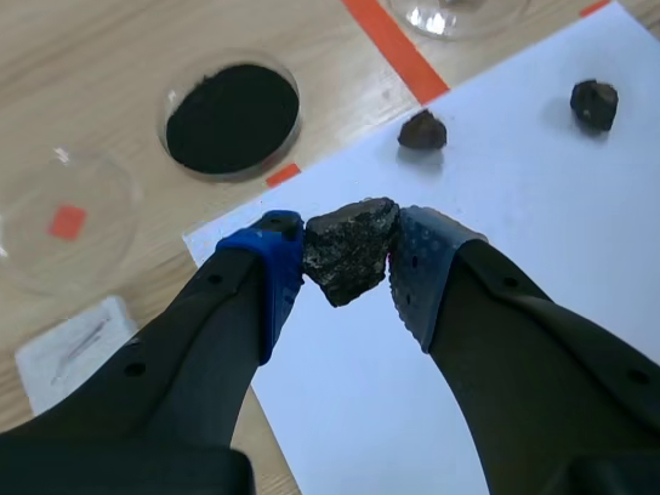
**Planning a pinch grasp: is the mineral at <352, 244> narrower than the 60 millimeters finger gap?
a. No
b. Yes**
b. Yes

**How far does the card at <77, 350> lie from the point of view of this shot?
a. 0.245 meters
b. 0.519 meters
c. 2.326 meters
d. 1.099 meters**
a. 0.245 meters

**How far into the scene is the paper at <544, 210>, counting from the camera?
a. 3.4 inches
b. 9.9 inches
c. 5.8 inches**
b. 9.9 inches

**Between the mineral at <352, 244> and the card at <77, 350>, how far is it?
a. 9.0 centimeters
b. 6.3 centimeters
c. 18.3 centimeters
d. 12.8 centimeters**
c. 18.3 centimeters

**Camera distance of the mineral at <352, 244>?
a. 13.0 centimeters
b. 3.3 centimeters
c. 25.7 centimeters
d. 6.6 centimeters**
a. 13.0 centimeters

